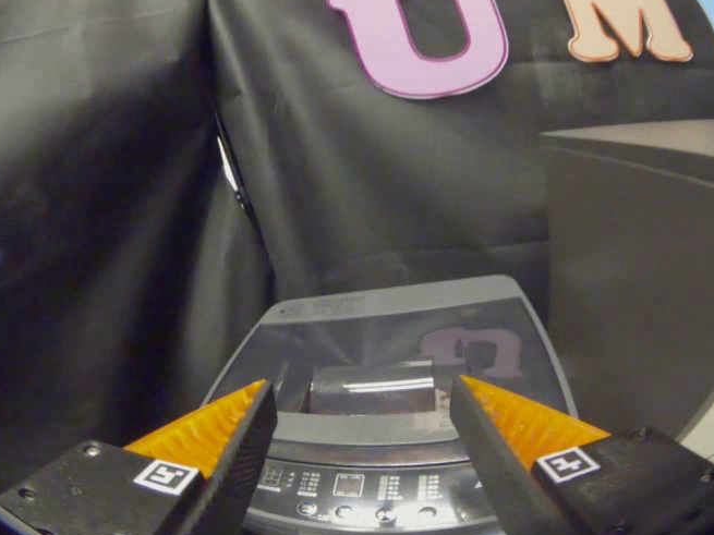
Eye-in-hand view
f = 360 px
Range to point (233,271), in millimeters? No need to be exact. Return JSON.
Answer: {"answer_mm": 551}
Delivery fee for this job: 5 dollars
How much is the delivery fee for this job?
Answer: 5 dollars
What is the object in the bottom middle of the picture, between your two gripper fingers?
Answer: A top-loading washing machine
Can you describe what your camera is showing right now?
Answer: My gripper's two black and orange fingers are in front of a dark machine with a clear lid and a control panel, with black sheeting and colourful letters behind it.
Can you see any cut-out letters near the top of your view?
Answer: Yes
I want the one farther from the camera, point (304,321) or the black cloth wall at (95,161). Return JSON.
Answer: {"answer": "point (304,321)"}
